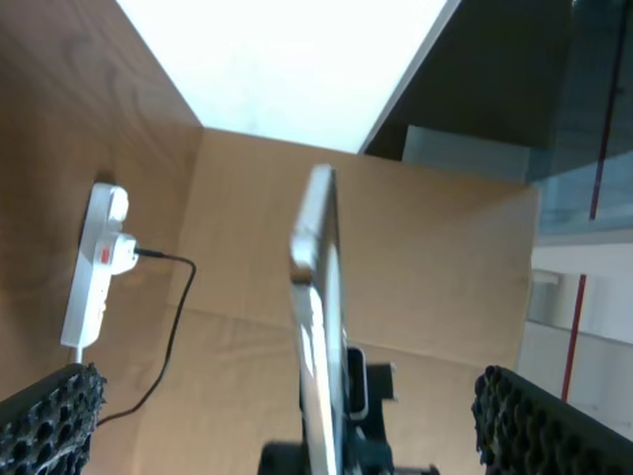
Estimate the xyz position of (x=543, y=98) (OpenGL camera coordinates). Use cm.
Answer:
(37.8, 23.2, -73.4)

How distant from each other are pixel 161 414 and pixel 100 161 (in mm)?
627

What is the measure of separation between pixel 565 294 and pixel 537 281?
0.783 ft

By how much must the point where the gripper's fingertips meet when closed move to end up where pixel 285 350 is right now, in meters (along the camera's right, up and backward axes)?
(-0.063, -0.214, -0.845)

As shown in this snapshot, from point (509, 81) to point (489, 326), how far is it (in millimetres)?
500

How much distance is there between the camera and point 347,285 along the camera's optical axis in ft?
3.098

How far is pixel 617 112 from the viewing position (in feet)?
8.872

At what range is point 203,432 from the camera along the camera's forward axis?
3.005 feet

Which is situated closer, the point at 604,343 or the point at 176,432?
the point at 176,432

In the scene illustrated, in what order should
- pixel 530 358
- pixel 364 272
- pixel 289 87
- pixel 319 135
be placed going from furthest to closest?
pixel 530 358 → pixel 364 272 → pixel 319 135 → pixel 289 87

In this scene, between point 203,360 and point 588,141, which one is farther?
point 588,141

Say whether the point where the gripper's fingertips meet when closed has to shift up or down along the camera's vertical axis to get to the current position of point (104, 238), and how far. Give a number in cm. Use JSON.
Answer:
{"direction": "up", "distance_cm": 3.3}

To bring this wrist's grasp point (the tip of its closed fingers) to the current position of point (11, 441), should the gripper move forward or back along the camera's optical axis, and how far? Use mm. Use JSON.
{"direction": "back", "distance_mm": 32}

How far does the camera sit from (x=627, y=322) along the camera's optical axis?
253.1 cm

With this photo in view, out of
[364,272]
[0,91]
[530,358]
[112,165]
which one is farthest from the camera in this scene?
[530,358]

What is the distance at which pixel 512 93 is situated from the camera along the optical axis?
73.2cm

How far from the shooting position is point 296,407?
929 mm

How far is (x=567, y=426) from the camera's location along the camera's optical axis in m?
0.070

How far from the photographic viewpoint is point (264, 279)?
95.1cm

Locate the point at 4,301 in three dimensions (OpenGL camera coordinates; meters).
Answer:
(-0.295, -0.061, -0.386)

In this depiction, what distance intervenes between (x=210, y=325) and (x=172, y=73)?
53.1cm

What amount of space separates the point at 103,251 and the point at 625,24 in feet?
11.149

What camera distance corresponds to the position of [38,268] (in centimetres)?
43.2

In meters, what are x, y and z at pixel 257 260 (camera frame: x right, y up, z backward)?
(-0.132, -0.051, -0.954)

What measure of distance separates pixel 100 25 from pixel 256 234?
21.89 inches

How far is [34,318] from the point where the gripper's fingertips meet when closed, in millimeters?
458

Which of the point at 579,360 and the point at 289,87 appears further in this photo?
the point at 579,360
